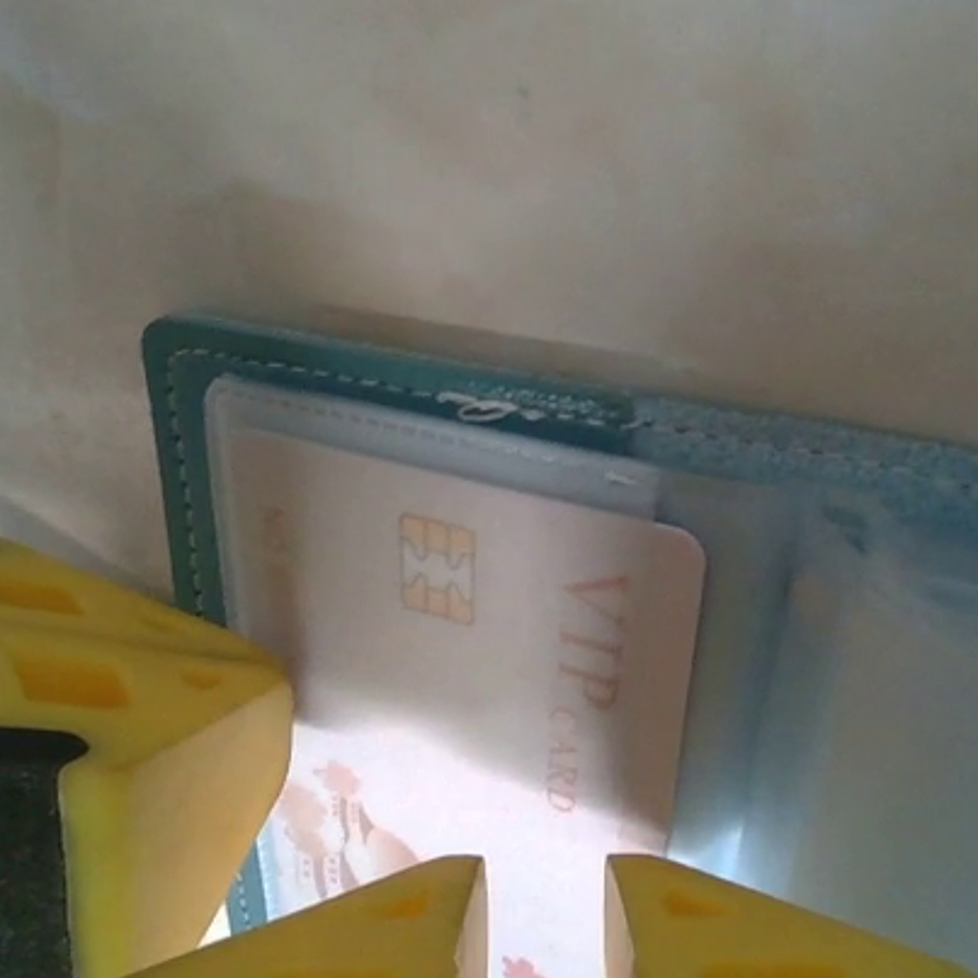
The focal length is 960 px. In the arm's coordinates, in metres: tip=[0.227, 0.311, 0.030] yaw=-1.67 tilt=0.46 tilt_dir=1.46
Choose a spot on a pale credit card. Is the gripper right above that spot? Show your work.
Pale credit card: pixel (493, 651)
Going straight down, the gripper lands at: (595, 825)
Offset right in the image ≈ -0.012 m
Offset up in the image ≈ 0.020 m
Image right, in the arm's axes = (cos(yaw), sin(yaw)) = (cos(-1.67), sin(-1.67)) = (-0.099, -0.995)
Image up, in the arm's axes = (-sin(yaw), cos(yaw)) = (0.995, -0.099)
Move = offset right · image right + offset up · image up = -0.012 · (-0.099, -0.995) + 0.020 · (0.995, -0.099) = (0.021, 0.010) m
New position = tip + move = (0.227, 0.311) + (0.021, 0.010) = (0.248, 0.321) m
Length of the move = √(0.021² + 0.010²) = 0.023 m
Lined up (within 0.02 m)? 0.023 ≥ 0.02, so no
